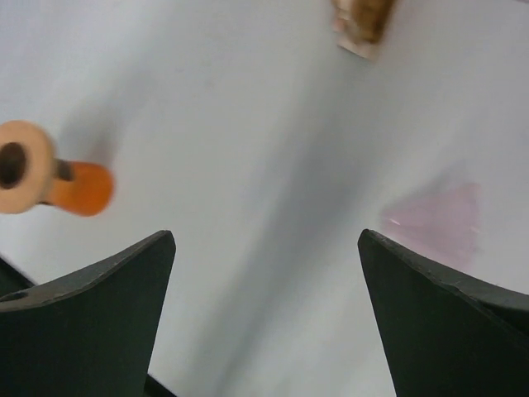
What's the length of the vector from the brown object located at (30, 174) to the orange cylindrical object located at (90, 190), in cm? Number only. 9.8
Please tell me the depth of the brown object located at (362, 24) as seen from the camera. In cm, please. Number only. 38.3
